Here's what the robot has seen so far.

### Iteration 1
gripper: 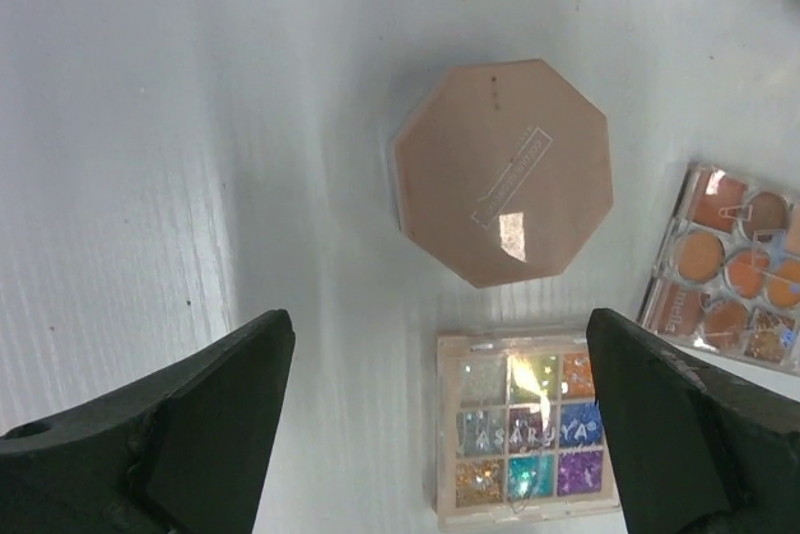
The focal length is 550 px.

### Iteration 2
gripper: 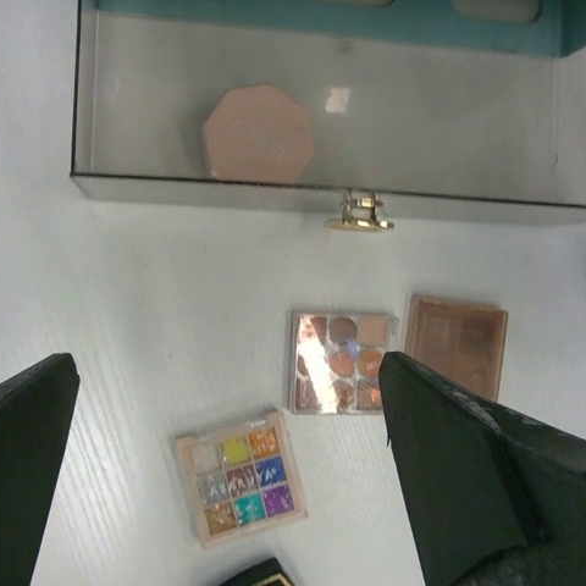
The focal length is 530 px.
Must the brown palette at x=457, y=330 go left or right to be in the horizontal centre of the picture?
left

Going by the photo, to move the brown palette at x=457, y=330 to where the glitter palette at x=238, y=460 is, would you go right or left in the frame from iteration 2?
left

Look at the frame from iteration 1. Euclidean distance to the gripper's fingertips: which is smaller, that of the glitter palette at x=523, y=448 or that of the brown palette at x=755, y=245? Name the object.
glitter palette

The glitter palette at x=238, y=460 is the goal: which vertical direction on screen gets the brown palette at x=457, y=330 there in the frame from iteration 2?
down

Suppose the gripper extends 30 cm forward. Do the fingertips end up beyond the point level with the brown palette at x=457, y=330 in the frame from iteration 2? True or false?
true

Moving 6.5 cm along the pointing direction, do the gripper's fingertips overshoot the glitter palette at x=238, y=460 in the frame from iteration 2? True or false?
true

